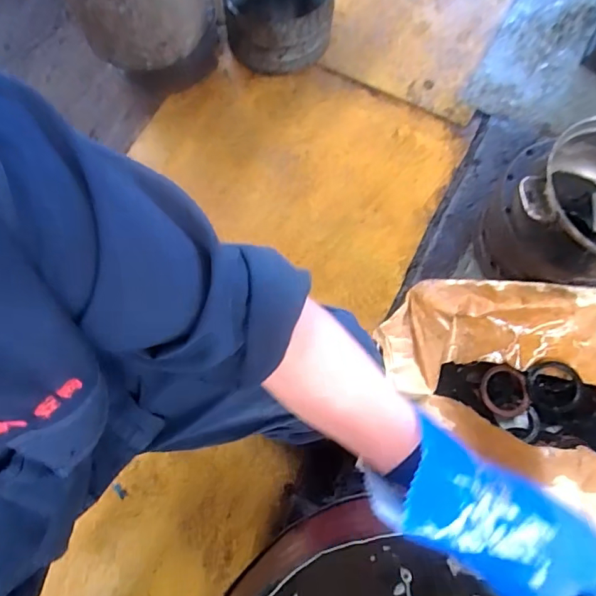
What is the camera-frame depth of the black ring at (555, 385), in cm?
79.1
